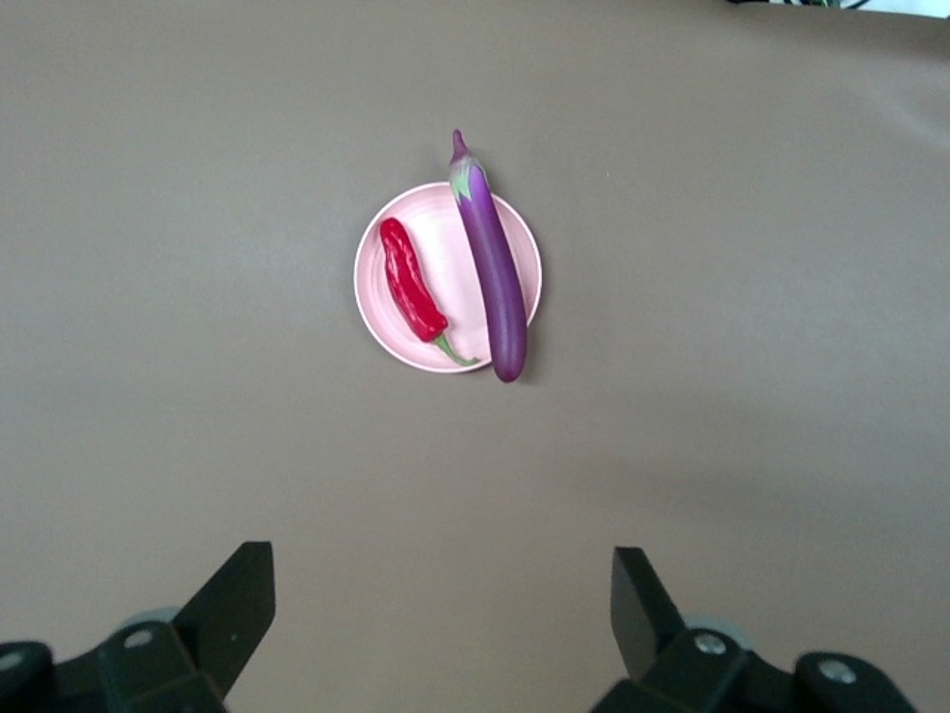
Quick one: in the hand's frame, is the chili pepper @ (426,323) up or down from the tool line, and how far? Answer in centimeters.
Up: 6.5 centimeters

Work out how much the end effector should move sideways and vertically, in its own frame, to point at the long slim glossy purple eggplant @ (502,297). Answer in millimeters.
Right: 32 millimeters and up: 90 millimeters

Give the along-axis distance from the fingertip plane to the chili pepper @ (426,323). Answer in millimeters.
437 millimeters

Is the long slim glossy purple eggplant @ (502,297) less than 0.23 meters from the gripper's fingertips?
No

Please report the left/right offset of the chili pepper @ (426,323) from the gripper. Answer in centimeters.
Left: 4.5 centimeters

